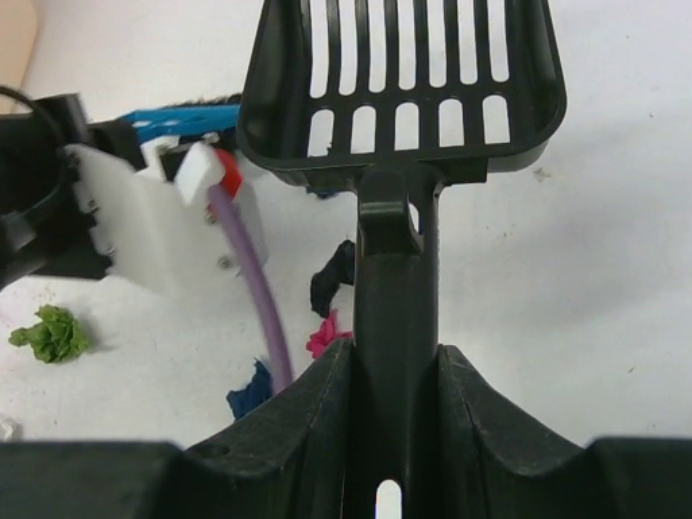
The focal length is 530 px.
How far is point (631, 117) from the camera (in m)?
0.37
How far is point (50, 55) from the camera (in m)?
0.48
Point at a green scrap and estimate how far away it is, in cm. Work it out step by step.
Position in the image: (55, 339)
Edges: (34, 355), (75, 318)
Size in pixels = sqrt((75 - 34)^2 + (355 - 318)^2) = 55 px
Actual size: about 4.1 cm
Distance = focal length * actual size / size in pixels = 530 * 4.1 / 55 = 39.5 cm
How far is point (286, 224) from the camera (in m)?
0.40
